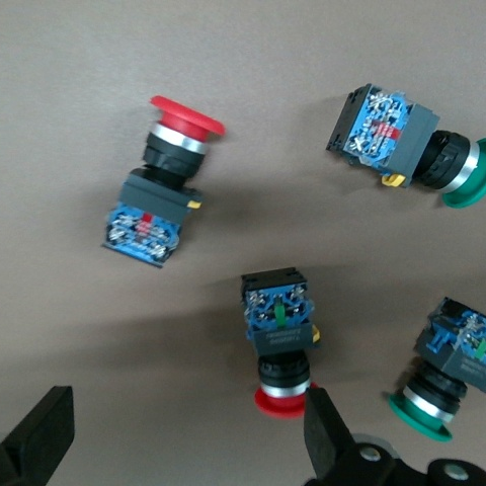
- The yellow button near [392, 181] is on the left or the right of the end effector?
- Right
- The green cap near [485, 176] - up or down from the gripper's centerline in the wrist image?
- Up
- How far across, left or right, is the green cap near [485, 176] from the jaws in inches?
- 5.8 in right
